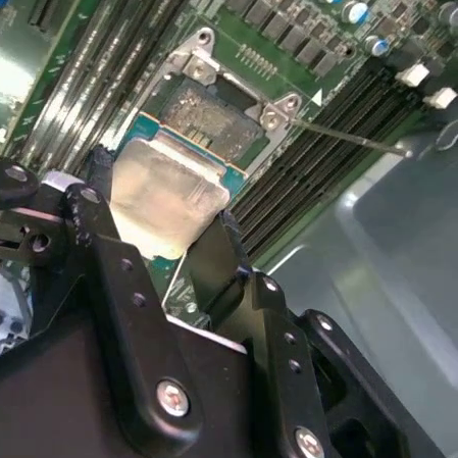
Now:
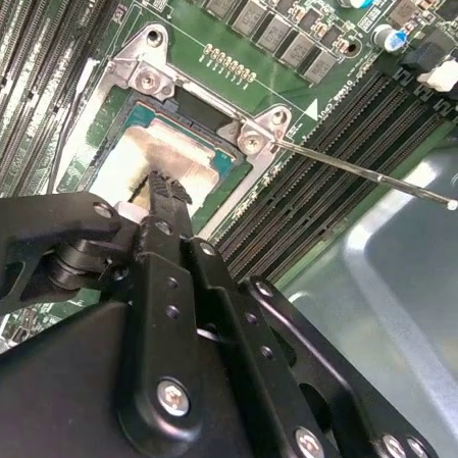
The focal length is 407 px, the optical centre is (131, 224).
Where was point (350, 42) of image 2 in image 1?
[347, 47]
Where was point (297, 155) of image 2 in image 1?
[305, 132]
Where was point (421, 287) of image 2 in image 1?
[393, 232]
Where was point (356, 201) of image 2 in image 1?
[347, 171]
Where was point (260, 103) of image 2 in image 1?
[279, 91]
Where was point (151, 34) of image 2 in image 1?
[202, 35]
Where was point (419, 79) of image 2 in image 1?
[396, 76]
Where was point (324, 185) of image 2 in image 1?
[324, 157]
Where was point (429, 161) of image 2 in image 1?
[403, 141]
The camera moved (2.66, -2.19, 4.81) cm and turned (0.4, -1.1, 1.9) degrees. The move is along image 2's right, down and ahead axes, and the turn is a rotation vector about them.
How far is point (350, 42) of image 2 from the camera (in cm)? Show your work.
Match in image 1: (347, 47)
Lens distortion: small
Corrected for the turn = (347, 47) rotated by (-0.4, 1.1, -1.9) degrees = (350, 41)
Shift in y = 41 - 42 = -1 px, too small to triangulate
Estimated depth ~ 13.9 cm
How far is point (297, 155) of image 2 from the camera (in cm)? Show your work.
Match in image 1: (305, 132)
Lens distortion: small
Corrected for the turn = (305, 132) rotated by (-0.4, 1.1, -1.9) degrees = (311, 128)
Shift in y = 128 - 155 = -27 px
Pixels from centre = 128 - 224 = -96 px
Depth = (focal length * move down - pixels from centre * move ahead) / shift = (407 * (-2.19) - (-96) * 4.81) / (-27) = (-891.33 - (-461.76)) / (-27) = -429.57 / (-27) = 15.9 cm
